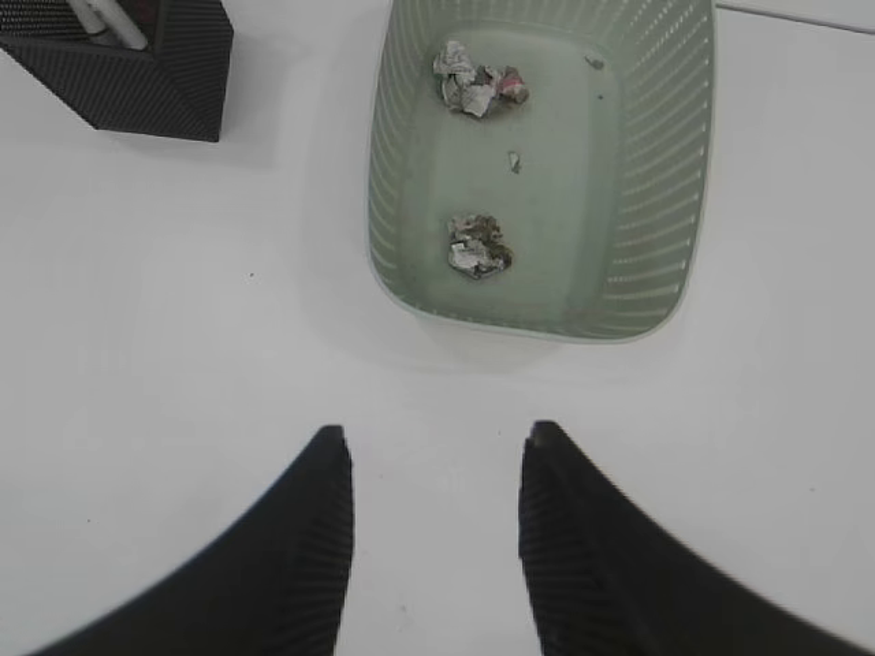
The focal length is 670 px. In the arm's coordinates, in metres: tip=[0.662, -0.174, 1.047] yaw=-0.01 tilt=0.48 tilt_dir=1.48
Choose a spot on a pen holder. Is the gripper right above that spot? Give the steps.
Pen holder: pixel (162, 89)
Spot straight below the gripper: (405, 370)
Error right in the picture ≈ -0.117 m
Error up in the picture ≈ 0.138 m
Picture right, in the arm's axes = (cos(yaw), sin(yaw)) = (cos(-0.01), sin(-0.01)) = (1.000, -0.010)
Picture up, in the arm's axes = (-sin(yaw), cos(yaw)) = (0.010, 1.000)
Move = error right × picture right + error up × picture up = -0.117 × (1.000, -0.010) + 0.138 × (0.010, 1.000) = (-0.116, 0.139) m
Target = tip + move = (0.662, -0.174) + (-0.116, 0.139) = (0.546, -0.035) m
Distance to move = √((-0.116)² + 0.139²) = 0.181 m
Lined up (within 0.02 m)? 0.181 ≥ 0.02, so no
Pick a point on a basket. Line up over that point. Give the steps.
Basket: pixel (599, 211)
Spot straight below the gripper: (405, 370)
Error right in the picture ≈ 0.115 m
Error up in the picture ≈ 0.093 m
Picture right, in the arm's axes = (cos(yaw), sin(yaw)) = (cos(-0.01), sin(-0.01)) = (1.000, -0.010)
Picture up, in the arm's axes = (-sin(yaw), cos(yaw)) = (0.010, 1.000)
Move = error right × picture right + error up × picture up = 0.115 × (1.000, -0.010) + 0.093 × (0.010, 1.000) = (0.116, 0.092) m
Target = tip + move = (0.662, -0.174) + (0.116, 0.092) = (0.778, -0.082) m
Distance to move = √(0.116² + 0.092²) = 0.148 m
Already lined up (within 0.02 m)? 0.148 ≥ 0.02, so no
